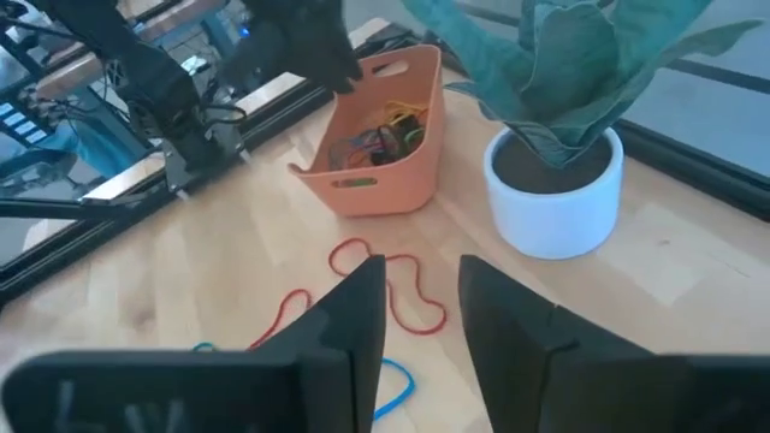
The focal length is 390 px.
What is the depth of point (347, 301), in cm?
7.6
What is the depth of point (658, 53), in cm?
19.1
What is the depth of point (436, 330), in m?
0.310
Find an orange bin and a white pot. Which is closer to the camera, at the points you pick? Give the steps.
Orange bin: at (389, 188), depth ~ 36.6 cm
White pot: at (555, 226), depth ~ 28.7 cm
Comparison: 28.7 < 36.6
Answer: white pot
